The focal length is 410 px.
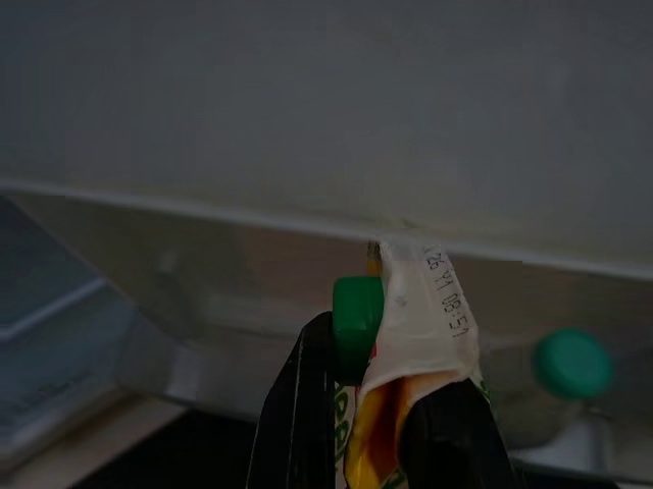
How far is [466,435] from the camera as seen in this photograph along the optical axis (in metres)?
0.06

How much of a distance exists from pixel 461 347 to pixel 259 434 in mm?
37

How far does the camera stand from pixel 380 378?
70mm

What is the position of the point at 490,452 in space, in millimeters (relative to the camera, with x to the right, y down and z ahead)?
(24, 32, 61)

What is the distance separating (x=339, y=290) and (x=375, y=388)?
0.03 meters

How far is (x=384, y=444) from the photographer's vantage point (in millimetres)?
75

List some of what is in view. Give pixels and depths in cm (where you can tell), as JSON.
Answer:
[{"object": "green cap", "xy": [357, 321], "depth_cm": 8.5}, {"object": "green-capped bottle", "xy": [574, 362]}]

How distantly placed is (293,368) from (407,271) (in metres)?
0.03

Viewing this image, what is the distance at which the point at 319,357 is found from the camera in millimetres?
79

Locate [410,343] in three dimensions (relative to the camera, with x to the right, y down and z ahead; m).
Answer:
(0.015, 0.019, 0.073)

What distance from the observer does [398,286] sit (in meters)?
0.08

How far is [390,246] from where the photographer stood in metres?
0.09

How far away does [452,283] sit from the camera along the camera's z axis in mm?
83

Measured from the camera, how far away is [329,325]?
0.09 meters
